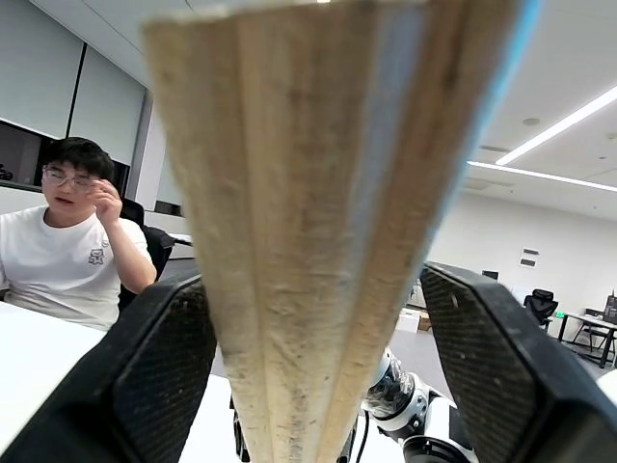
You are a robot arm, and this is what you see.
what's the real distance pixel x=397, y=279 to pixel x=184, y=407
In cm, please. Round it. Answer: 6 centimeters.
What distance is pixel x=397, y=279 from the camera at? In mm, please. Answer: 64 millimeters.
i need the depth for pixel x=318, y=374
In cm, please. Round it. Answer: 8 centimeters.
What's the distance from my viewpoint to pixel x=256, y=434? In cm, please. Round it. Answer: 10 centimeters.
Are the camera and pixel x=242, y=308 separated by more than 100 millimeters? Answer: Nope.
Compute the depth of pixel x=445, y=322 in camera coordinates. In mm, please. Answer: 76 millimeters.
